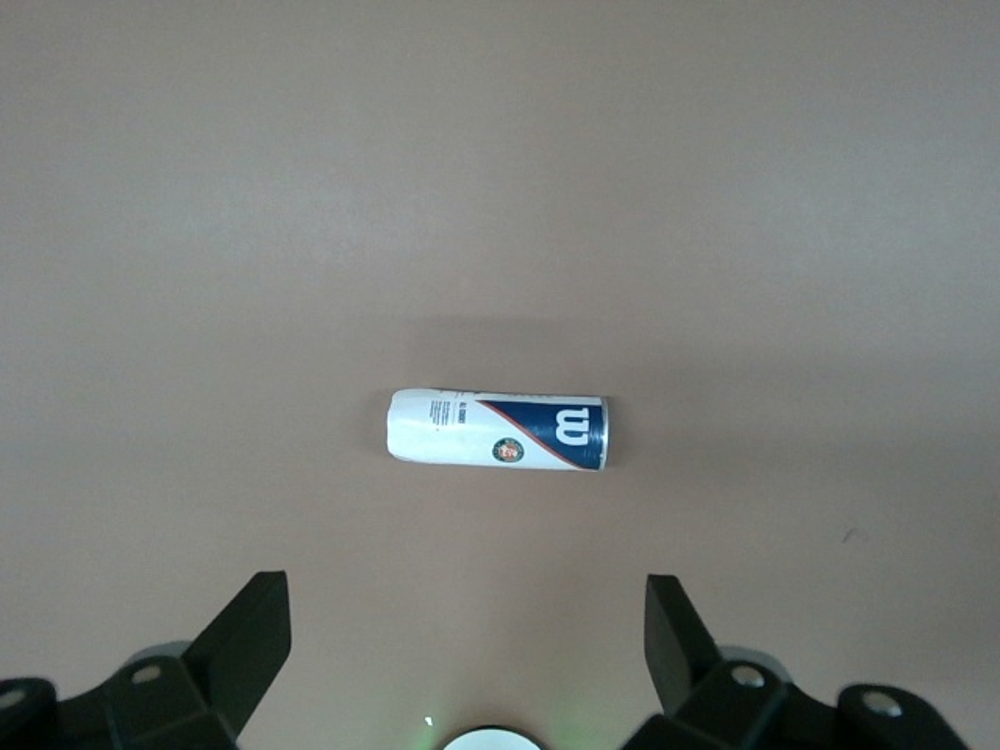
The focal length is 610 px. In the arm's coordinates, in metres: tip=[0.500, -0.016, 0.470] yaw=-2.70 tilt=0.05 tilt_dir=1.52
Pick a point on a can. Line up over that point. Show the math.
Can: at (466, 428)
Spot straight below the gripper: (506, 381)
Offset right in the image ~ -0.036 m
Offset up in the image ~ -0.035 m
Image right, in the arm's axes = (cos(yaw), sin(yaw)) = (cos(-2.70), sin(-2.70)) = (-0.904, -0.427)
Image up, in the arm's axes = (-sin(yaw), cos(yaw)) = (0.427, -0.904)
Move = offset right * image right + offset up * image up = -0.036 * (-0.904, -0.427) + (-0.035) * (0.427, -0.904) = (0.018, 0.047) m
Goal = tip + move = (0.500, -0.016) + (0.018, 0.047) = (0.518, 0.031) m
Distance to move = sqrt(0.018**2 + 0.047**2) = 0.050 m
Lined up already (within 0.02 m)? 0.050 >= 0.02, so no
